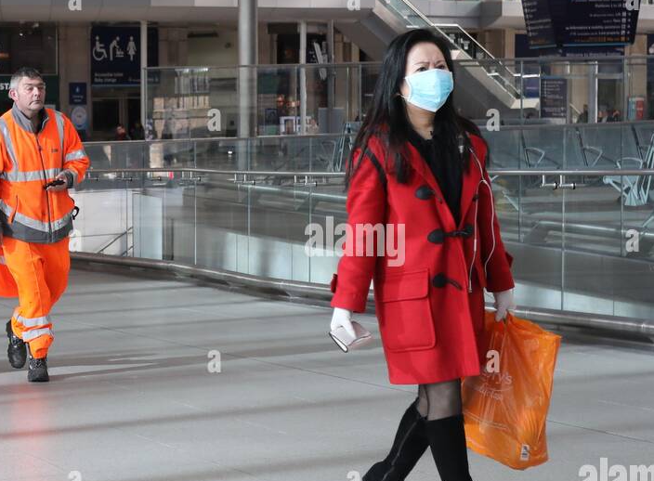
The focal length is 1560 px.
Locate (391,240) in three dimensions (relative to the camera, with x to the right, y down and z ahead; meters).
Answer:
(0.21, 0.00, 5.18)

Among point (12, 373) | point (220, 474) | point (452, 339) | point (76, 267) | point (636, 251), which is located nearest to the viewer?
point (452, 339)

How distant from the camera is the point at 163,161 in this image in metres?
18.0

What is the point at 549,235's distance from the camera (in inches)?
470

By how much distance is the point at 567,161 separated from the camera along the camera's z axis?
62.5 ft

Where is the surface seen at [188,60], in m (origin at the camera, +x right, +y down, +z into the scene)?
(-4.60, -5.95, 52.06)

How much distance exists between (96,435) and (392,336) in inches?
108

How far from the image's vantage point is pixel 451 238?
5.18 metres

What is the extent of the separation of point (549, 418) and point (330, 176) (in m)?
7.50

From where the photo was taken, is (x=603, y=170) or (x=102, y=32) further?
(x=102, y=32)

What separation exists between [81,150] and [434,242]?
4.49m

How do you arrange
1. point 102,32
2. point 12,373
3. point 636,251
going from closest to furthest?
point 12,373 < point 636,251 < point 102,32

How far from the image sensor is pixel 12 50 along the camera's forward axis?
48901mm

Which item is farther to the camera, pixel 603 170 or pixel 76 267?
pixel 76 267

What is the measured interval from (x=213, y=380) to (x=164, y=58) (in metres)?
43.4

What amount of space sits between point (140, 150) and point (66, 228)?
10.6m

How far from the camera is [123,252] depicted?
17.2 m

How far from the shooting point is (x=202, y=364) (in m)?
9.72

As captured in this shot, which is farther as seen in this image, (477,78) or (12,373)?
(477,78)

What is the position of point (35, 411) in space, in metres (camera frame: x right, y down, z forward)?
(-1.52, 0.90, 8.19)

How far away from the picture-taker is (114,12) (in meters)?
43.8

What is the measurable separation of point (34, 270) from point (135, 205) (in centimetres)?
786

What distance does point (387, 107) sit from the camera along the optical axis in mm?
5246
